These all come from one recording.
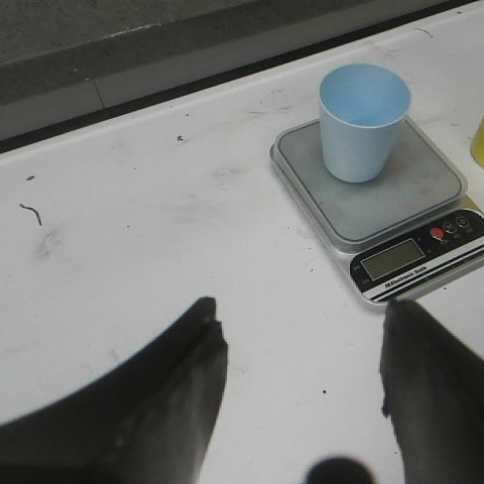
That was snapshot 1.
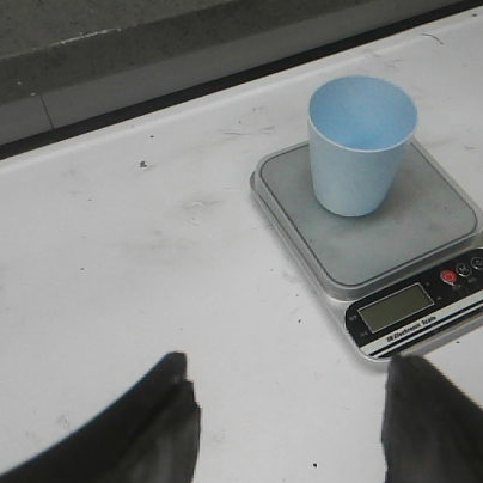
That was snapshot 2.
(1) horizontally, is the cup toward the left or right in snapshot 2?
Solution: right
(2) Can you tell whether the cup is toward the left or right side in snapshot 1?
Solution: right
